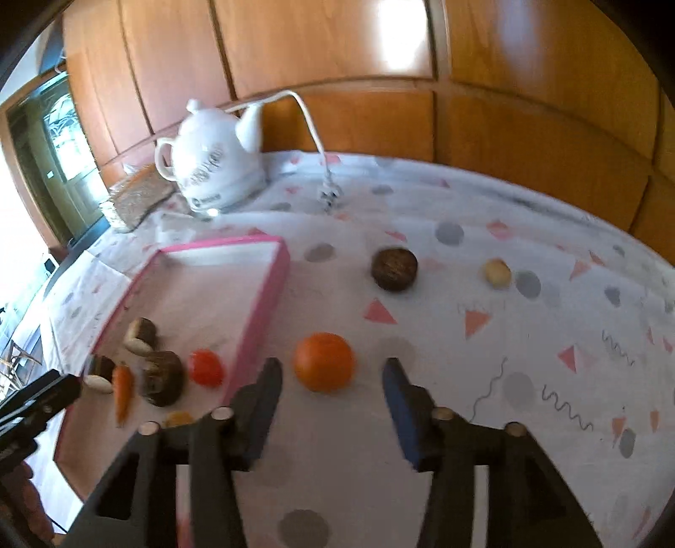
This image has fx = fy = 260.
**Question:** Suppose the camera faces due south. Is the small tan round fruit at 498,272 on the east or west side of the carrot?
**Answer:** west

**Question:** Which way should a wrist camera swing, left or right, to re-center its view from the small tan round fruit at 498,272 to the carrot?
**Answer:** left

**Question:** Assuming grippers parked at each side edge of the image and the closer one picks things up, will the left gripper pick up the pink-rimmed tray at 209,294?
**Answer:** yes

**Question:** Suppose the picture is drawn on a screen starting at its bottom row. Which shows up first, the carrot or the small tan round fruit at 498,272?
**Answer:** the carrot

